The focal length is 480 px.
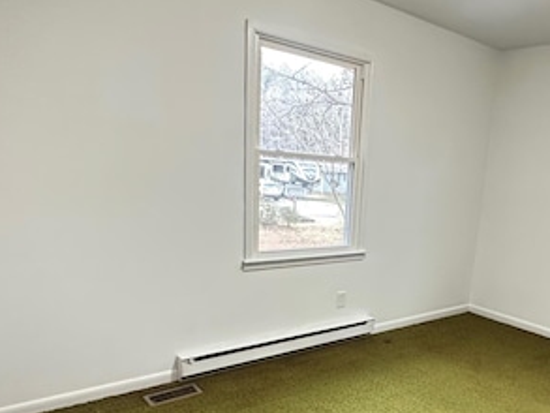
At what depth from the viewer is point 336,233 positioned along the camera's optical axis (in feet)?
11.1

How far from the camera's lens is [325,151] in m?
3.25

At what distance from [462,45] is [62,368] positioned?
3435mm

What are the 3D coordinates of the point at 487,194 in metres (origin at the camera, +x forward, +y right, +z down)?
(4.00, 1.91, -0.12)

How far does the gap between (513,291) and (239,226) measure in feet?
8.09

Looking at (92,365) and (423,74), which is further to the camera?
(423,74)

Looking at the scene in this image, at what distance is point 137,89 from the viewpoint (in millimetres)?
2621

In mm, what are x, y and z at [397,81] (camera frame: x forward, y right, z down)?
(3408, 897, -864)

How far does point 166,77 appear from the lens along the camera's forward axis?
268 centimetres

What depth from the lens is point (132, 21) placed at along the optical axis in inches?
102

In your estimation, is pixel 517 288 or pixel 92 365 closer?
pixel 92 365

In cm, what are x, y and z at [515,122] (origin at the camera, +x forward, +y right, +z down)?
(377, 202, -70)

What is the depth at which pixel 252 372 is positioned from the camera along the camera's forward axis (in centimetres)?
293

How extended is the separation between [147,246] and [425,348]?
201cm

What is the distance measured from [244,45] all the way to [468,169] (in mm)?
2132

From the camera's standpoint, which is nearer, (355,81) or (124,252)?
(124,252)

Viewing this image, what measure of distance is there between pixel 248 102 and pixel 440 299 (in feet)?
7.72

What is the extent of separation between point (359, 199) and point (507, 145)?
154cm

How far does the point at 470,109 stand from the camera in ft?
12.5

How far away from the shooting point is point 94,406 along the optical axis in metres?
2.58

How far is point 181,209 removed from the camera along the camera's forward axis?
2.78m
